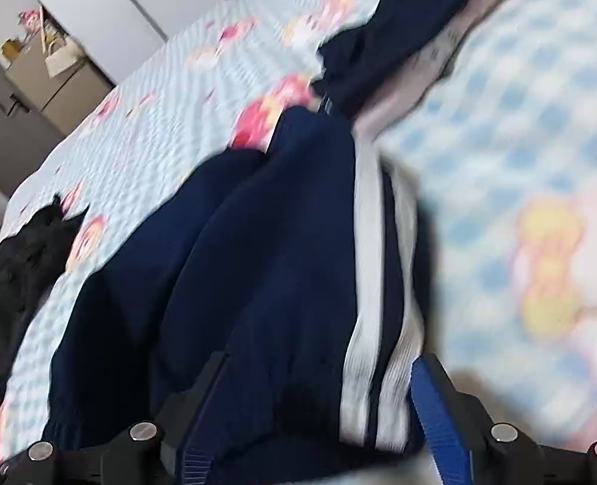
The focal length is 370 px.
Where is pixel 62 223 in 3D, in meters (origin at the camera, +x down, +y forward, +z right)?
(-0.040, 0.569, -0.424)

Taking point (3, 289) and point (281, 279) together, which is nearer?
point (281, 279)

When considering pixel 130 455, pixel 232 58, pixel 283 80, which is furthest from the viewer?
pixel 232 58

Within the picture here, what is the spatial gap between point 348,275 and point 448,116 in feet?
0.41

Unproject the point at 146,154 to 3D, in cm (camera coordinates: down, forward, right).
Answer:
(-14.5, 55.7, -24.8)

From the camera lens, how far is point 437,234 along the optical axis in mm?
168

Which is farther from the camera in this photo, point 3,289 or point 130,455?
point 3,289

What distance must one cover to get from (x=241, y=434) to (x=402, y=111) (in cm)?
22.1

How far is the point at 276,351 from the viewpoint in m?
0.15

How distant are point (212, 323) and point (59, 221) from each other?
594mm

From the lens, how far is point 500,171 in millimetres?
157

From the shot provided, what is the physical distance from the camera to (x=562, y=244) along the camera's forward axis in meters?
0.12

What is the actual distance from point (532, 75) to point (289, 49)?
417 millimetres

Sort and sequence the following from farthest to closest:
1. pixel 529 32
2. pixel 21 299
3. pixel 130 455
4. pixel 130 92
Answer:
pixel 130 92
pixel 21 299
pixel 529 32
pixel 130 455

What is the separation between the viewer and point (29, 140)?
2257 millimetres

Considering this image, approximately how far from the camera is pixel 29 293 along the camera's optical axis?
1.515 ft

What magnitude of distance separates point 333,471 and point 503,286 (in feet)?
0.34

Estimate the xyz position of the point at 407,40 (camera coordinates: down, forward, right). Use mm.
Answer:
(-139, 219, 72)

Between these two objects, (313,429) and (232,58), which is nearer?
(313,429)

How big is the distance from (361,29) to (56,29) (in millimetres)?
2171

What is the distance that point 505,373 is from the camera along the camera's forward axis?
119mm

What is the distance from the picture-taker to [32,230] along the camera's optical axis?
1.911 feet

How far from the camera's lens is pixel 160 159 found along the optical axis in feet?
1.61
